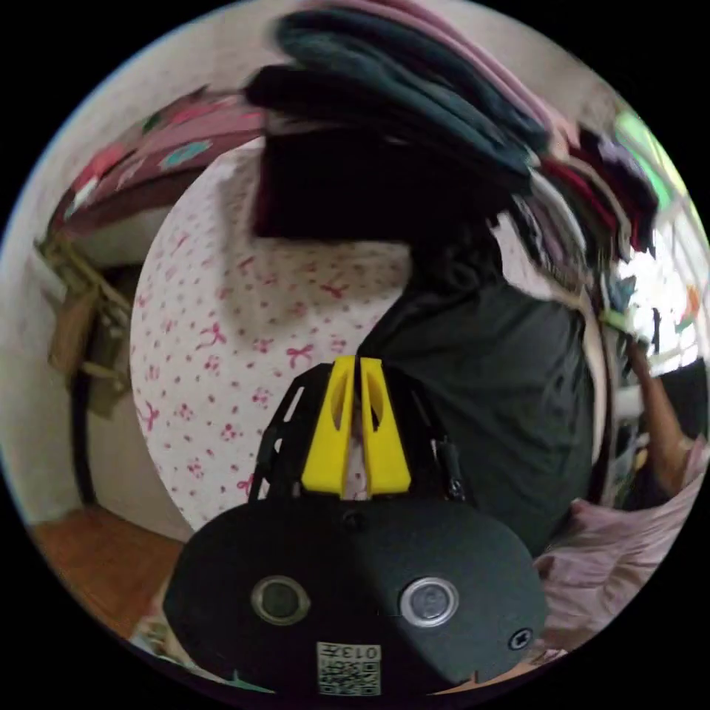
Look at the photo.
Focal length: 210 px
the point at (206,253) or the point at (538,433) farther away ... the point at (538,433)
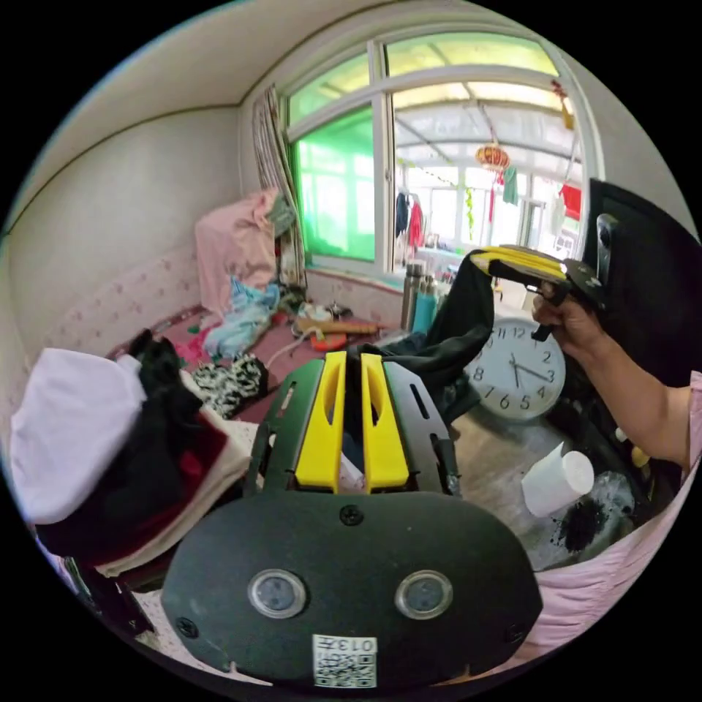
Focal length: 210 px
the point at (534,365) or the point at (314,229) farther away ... the point at (314,229)
